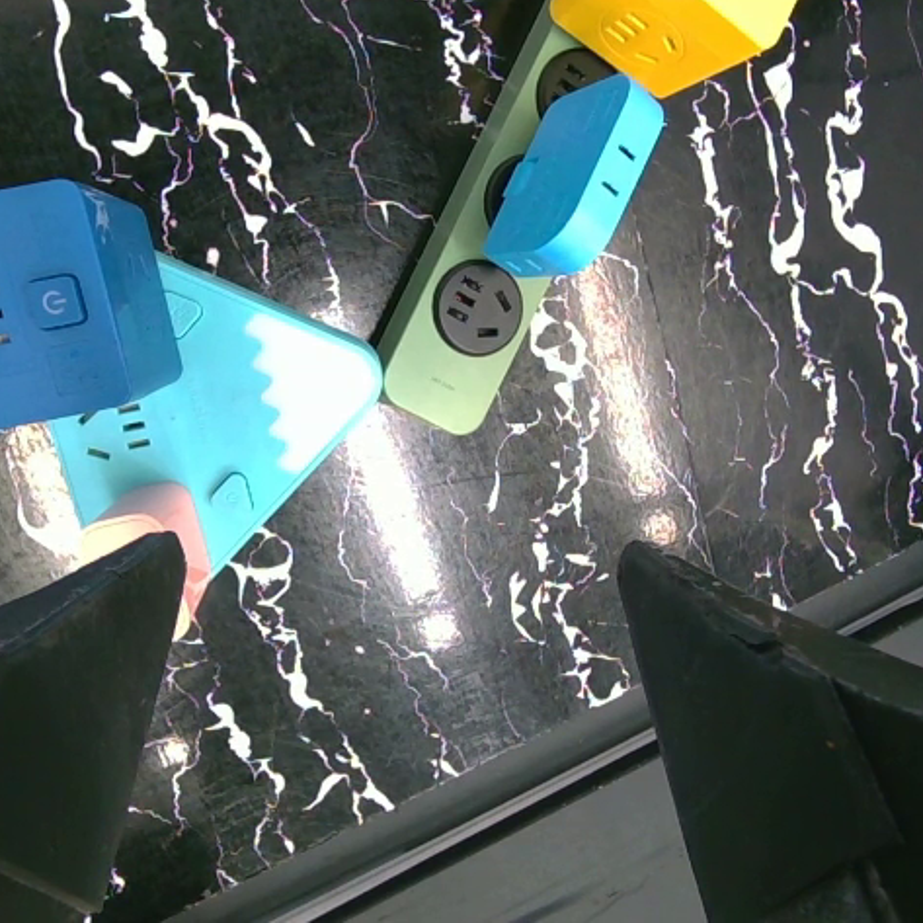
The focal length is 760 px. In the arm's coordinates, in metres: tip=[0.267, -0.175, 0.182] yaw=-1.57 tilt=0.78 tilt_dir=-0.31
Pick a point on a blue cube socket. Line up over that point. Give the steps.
Blue cube socket: pixel (16, 297)
Spot straight below the gripper: (301, 467)
Offset right in the image ≈ -0.081 m
Offset up in the image ≈ 0.053 m
Image right, in the arm's axes = (cos(yaw), sin(yaw)) = (cos(-1.57), sin(-1.57)) = (0.001, -1.000)
Image up, in the arm's axes = (-sin(yaw), cos(yaw)) = (1.000, 0.001)
Move = offset right × image right + offset up × image up = -0.081 × (0.001, -1.000) + 0.053 × (1.000, 0.001) = (0.053, 0.081) m
Goal = tip + move = (0.267, -0.175) + (0.053, 0.081) = (0.320, -0.094) m
Length of the move = √(0.053² + 0.081²) = 0.097 m
Lined up before the move (within 0.02 m)? 0.097 ≥ 0.02, so no
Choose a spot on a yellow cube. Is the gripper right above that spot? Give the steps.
Yellow cube: pixel (672, 36)
Spot straight below the gripper: (301, 467)
Offset right in the image ≈ 0.121 m
Offset up in the image ≈ 0.148 m
Image right, in the arm's axes = (cos(yaw), sin(yaw)) = (cos(-1.57), sin(-1.57)) = (0.001, -1.000)
Image up, in the arm's axes = (-sin(yaw), cos(yaw)) = (1.000, 0.001)
Move = offset right × image right + offset up × image up = 0.121 × (0.001, -1.000) + 0.148 × (1.000, 0.001) = (0.148, -0.121) m
Goal = tip + move = (0.267, -0.175) + (0.148, -0.121) = (0.415, -0.296) m
Length of the move = √(0.148² + (-0.121)²) = 0.191 m
Lined up (within 0.02 m)? 0.191 ≥ 0.02, so no
